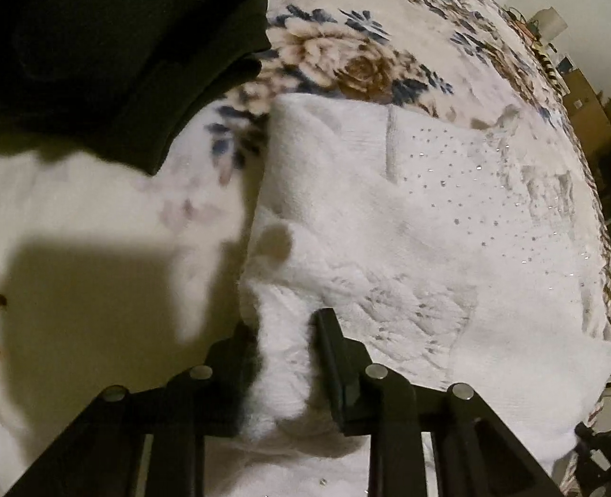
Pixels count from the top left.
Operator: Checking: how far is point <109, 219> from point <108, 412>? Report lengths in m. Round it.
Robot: Around 0.08 m.
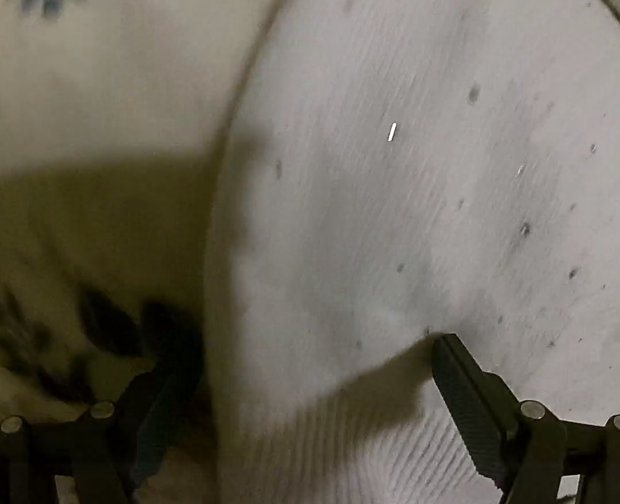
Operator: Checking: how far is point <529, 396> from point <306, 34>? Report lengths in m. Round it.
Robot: Around 0.15 m.
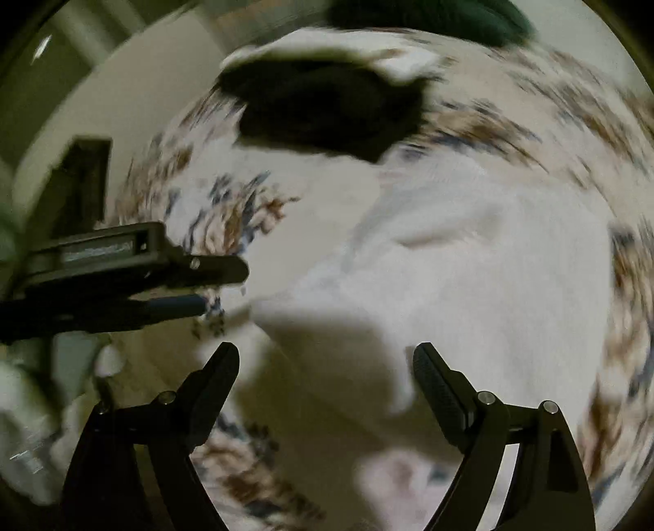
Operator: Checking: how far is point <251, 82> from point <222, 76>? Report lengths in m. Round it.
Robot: Around 0.07 m.
